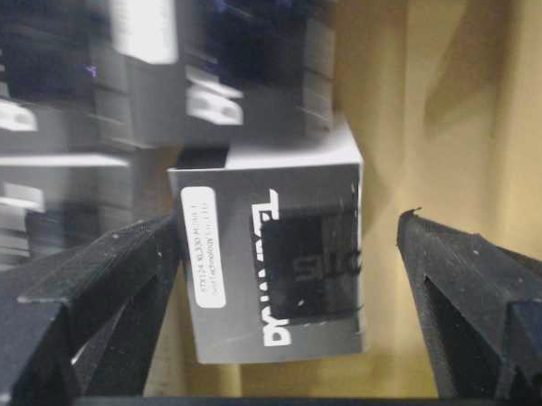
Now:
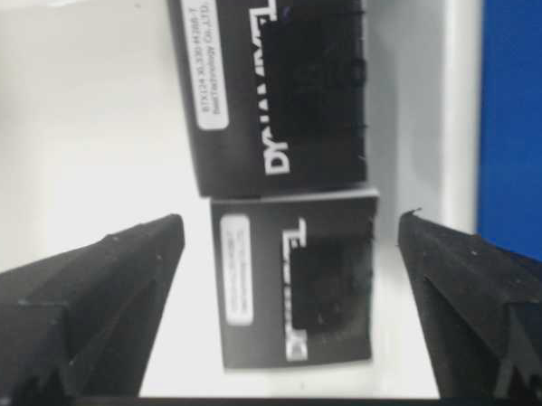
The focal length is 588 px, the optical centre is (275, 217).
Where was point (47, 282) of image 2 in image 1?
on the gripper
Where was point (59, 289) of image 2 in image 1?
on the gripper
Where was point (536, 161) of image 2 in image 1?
out of view
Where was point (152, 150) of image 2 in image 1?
out of view
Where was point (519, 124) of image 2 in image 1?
out of view
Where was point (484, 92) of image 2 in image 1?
out of view
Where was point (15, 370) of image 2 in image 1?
on the gripper
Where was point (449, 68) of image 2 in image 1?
out of view
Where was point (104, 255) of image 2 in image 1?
on the gripper
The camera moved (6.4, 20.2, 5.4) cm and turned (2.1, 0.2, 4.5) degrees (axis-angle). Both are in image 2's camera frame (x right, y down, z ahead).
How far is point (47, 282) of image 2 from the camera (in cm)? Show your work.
In image 1: it moves with the camera, so can't triangulate
Depth by eye ~ 9.6 cm
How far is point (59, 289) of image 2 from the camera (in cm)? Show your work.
In image 1: it moves with the camera, so can't triangulate
Depth by eye ~ 9.3 cm
